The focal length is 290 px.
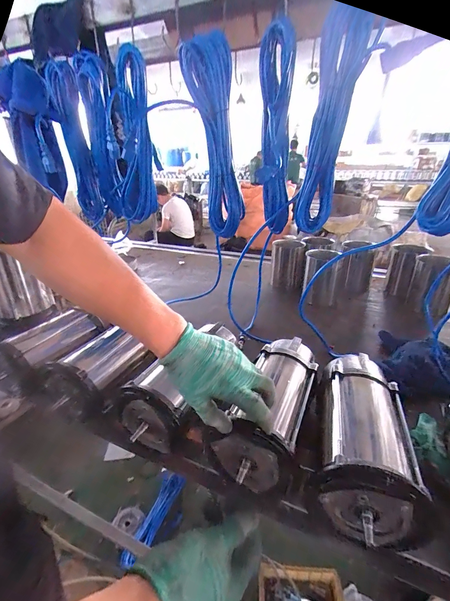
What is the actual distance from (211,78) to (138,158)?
0.28 metres

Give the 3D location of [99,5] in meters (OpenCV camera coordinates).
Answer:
(-0.282, -0.660, 0.651)

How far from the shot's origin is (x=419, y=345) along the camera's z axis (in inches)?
27.14

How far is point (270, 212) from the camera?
26.95 inches

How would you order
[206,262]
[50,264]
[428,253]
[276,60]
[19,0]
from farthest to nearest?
[206,262] → [428,253] → [19,0] → [276,60] → [50,264]

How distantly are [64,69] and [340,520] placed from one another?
1050mm

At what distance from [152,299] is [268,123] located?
1.283 ft

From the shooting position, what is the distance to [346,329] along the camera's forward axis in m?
0.86

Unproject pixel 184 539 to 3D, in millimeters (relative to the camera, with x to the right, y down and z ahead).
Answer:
(-42, 248, 301)

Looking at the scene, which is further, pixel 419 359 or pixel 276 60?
pixel 419 359

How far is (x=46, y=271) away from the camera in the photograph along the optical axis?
36.2 cm

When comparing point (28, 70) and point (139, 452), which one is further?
point (28, 70)

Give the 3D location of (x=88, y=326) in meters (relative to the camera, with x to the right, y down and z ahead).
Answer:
(-0.331, 0.062, 0.705)

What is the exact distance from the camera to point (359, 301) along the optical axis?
101.2 centimetres

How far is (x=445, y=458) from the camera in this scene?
45.9cm

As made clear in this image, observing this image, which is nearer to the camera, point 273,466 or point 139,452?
point 273,466

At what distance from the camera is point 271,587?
36.19 inches

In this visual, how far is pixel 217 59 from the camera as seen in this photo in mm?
532

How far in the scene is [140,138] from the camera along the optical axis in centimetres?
72.0

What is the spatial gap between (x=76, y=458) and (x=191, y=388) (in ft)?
4.02

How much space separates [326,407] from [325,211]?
40.2 centimetres

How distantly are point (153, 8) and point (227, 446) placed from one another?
876 millimetres

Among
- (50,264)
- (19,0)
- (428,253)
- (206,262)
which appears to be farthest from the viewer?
(206,262)
